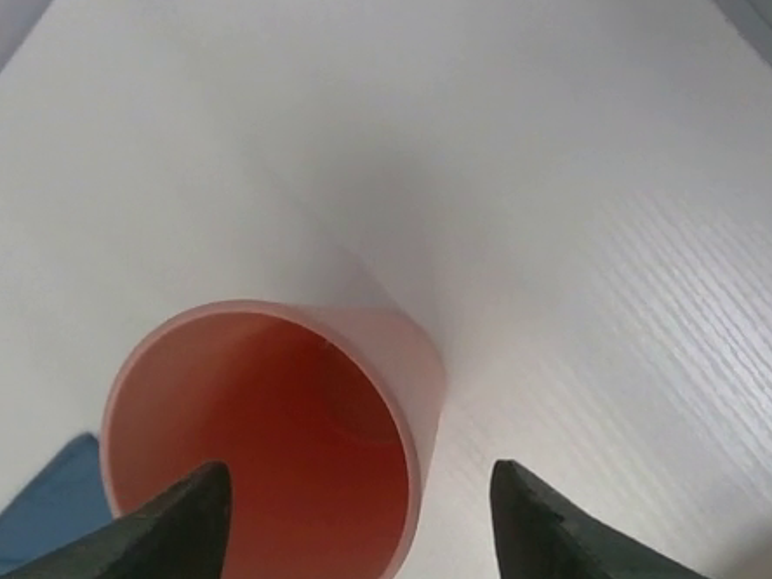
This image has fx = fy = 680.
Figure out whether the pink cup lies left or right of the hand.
left
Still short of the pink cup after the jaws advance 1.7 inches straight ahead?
Yes
